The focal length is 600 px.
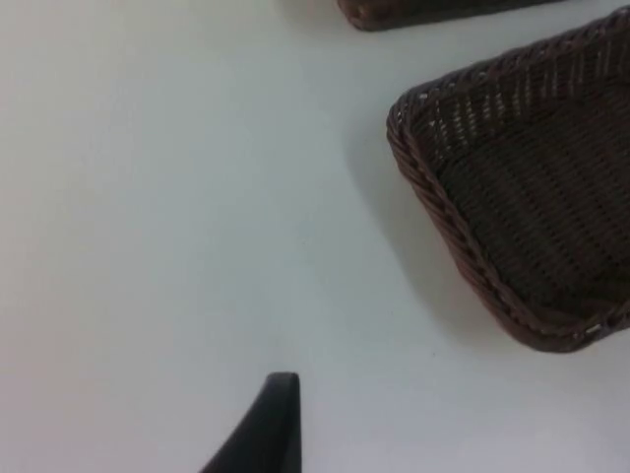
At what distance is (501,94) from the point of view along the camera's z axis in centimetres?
42.3

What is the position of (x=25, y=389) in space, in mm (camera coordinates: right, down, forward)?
(-182, 88, 378)

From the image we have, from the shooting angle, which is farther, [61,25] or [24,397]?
[61,25]

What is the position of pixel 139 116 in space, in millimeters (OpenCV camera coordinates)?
(-136, -99, 459)

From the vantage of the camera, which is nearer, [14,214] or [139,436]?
[139,436]

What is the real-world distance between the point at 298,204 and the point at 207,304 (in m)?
0.097

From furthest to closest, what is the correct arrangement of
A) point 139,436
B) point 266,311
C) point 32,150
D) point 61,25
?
point 61,25 > point 32,150 > point 266,311 > point 139,436

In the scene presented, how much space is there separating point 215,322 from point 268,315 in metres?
0.035

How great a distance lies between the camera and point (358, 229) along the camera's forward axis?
1.408 ft

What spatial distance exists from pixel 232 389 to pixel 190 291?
73 millimetres

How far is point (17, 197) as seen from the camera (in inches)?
16.89

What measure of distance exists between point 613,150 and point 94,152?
38.0cm

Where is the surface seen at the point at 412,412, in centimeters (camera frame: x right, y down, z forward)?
(5.9, 10.4, 38.1)

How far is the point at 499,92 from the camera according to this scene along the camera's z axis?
0.421 metres

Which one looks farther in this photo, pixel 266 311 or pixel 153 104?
pixel 153 104

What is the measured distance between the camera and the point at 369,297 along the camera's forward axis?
40.9cm

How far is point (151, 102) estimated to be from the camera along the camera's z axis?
0.465 metres

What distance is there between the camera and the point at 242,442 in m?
0.087

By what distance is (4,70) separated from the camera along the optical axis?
1.545 ft

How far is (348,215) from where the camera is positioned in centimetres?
43.3

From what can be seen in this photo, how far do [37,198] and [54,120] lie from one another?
6.6 cm

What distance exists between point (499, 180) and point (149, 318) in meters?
0.260

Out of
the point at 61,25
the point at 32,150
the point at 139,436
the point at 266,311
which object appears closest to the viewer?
the point at 139,436
